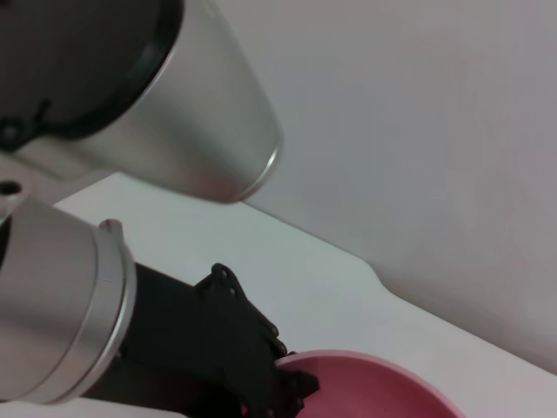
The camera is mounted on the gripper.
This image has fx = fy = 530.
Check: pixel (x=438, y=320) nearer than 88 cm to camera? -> yes
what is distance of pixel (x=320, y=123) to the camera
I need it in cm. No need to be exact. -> 48 cm
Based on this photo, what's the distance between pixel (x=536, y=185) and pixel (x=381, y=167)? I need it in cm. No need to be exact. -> 13 cm
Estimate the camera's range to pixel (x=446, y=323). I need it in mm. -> 463 mm
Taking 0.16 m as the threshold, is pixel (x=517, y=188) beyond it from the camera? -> yes
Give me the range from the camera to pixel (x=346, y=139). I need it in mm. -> 465 mm
